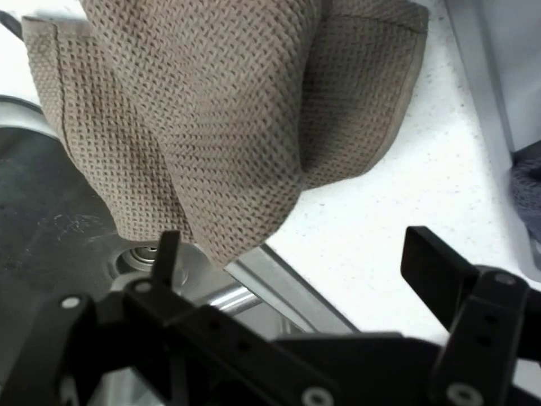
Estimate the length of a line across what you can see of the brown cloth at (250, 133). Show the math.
Actual size ≈ 19.1 cm
Edges: (58, 133), (396, 133)
Size in the image = 396 − 58 = 338 px
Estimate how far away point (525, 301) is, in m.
0.107
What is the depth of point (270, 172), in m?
0.190
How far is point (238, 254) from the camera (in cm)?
21.3
